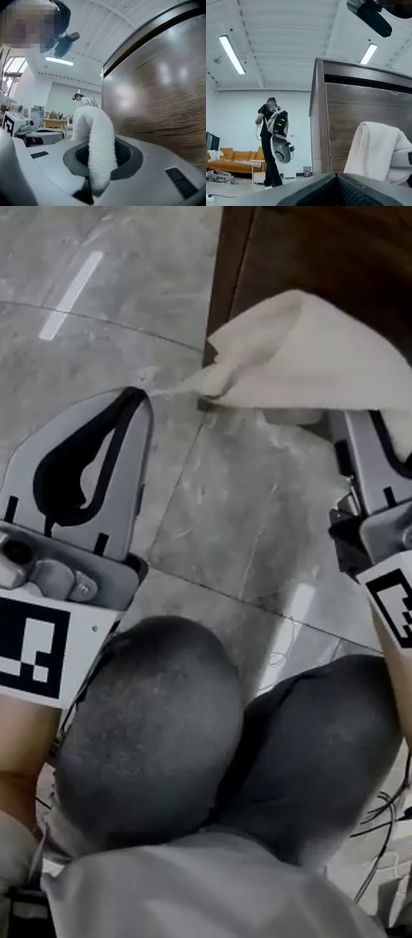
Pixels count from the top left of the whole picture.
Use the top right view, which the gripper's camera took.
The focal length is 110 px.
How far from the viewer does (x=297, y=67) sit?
343.4 centimetres

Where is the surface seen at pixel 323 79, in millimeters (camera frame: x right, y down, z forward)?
(41, -66, 317)

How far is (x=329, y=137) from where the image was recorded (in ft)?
0.795

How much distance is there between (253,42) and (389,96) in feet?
10.517

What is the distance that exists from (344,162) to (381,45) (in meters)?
3.293

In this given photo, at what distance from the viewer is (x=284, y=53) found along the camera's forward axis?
2.975m

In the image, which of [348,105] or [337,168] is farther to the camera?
[348,105]

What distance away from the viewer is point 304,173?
9.260ft

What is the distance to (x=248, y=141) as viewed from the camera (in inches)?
128.05

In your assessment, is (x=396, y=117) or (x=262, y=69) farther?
(x=262, y=69)

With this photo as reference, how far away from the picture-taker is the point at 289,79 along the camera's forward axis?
3915 mm

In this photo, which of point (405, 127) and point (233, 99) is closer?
point (405, 127)

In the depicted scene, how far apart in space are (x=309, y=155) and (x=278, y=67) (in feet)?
9.165

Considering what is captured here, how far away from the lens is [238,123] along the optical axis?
349.1 cm

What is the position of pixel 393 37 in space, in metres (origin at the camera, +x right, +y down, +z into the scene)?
(1.997, -1.742, 2.136)

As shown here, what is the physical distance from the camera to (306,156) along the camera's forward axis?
3.143 meters

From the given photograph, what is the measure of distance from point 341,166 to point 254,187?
2301mm

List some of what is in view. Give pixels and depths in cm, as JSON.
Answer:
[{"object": "orange sofa", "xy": [235, 160], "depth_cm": 265.5}]
